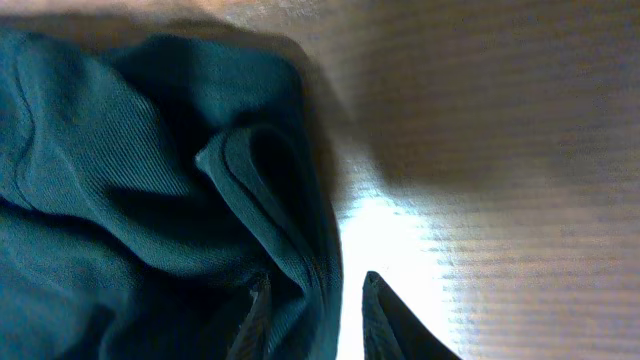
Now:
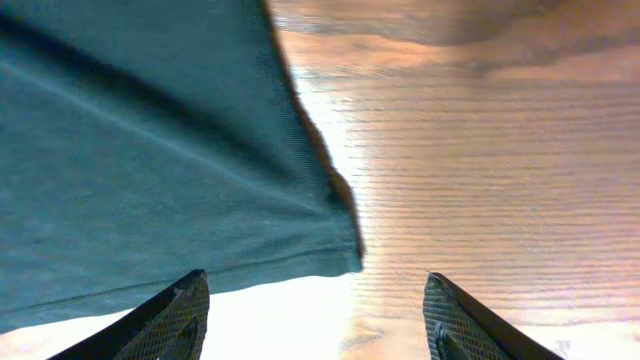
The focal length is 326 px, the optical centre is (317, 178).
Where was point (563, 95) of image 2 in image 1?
out of view
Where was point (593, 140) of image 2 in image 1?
out of view
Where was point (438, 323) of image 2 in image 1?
on the gripper
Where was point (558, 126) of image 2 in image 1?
out of view
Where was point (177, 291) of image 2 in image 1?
on the gripper
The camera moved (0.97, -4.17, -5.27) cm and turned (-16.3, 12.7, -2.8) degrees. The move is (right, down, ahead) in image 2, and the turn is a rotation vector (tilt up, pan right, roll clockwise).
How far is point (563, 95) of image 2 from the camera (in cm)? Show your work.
Same point in image 1: out of view, so can't triangulate
Depth ≈ 14.3 cm
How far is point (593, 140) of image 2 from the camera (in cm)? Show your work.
Same point in image 1: out of view, so can't triangulate
Depth ≈ 15.3 cm
